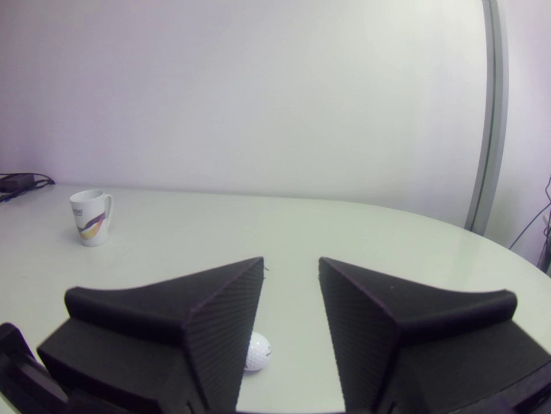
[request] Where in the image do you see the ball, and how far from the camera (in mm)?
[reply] 256,352, 228 millimeters
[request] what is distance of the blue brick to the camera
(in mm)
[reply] not in frame
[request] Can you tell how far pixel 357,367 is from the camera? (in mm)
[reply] 76 millimeters
